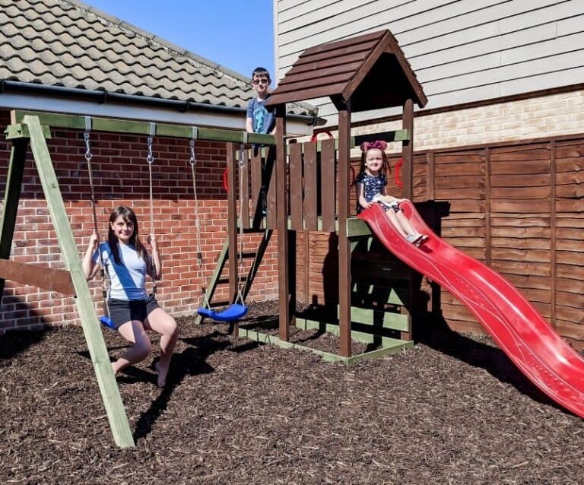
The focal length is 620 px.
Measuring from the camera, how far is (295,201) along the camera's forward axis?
6.09 meters

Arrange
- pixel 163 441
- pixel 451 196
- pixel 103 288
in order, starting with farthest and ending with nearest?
1. pixel 451 196
2. pixel 103 288
3. pixel 163 441

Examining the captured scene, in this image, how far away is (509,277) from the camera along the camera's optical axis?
625cm

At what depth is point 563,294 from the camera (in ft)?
19.1

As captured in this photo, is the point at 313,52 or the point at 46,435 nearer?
the point at 46,435

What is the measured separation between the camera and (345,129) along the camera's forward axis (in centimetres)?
541

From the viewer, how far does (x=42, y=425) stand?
13.4 ft

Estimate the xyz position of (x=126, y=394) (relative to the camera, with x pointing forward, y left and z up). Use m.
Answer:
(4.68, 1.25, -1.16)

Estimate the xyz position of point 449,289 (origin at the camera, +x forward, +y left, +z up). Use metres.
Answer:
(4.97, -1.26, -0.38)

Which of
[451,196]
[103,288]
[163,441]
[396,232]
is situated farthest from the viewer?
[451,196]

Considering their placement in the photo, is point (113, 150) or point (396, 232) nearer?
point (396, 232)

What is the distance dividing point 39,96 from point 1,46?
1167 mm

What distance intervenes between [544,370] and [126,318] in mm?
3057

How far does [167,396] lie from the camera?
470 centimetres

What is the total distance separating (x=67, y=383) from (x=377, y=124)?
520 centimetres

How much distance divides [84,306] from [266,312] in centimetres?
411

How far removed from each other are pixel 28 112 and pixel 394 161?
13.9ft

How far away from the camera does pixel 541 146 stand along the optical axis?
588 cm

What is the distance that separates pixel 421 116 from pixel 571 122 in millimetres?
1920

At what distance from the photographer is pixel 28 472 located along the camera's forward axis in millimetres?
3443

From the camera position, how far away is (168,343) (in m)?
4.75

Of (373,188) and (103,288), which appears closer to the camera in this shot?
(103,288)

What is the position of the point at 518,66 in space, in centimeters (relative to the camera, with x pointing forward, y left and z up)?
(665, -244, 190)
